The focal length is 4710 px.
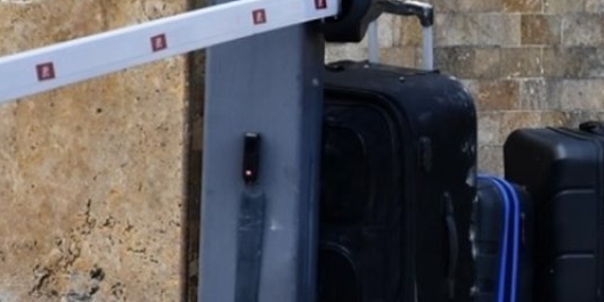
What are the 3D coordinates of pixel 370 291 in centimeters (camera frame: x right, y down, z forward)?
(20, 41, 1370)

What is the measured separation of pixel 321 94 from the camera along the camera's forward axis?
44.7 ft

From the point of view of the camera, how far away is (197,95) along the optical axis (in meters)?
14.5

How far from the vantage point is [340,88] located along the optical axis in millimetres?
13818

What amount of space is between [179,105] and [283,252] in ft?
3.54

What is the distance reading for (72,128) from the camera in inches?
581

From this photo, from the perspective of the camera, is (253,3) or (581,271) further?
(581,271)

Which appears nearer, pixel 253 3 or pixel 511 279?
pixel 253 3

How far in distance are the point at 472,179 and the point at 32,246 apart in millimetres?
1625

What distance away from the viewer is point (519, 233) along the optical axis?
14.7 metres

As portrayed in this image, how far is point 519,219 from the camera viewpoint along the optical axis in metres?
14.7

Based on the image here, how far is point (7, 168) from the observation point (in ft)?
49.3

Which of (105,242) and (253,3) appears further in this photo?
(105,242)

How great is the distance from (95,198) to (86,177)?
8 centimetres

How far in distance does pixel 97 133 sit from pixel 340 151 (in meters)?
1.20

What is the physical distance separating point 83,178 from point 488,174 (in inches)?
59.0

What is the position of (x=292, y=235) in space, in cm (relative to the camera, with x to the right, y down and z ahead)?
(-3, 24, 1352)

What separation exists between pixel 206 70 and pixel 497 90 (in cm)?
247

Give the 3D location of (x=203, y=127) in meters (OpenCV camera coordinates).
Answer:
(-0.30, -0.07, 14.31)

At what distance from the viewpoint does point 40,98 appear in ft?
48.7

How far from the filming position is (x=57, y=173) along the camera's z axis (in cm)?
1486
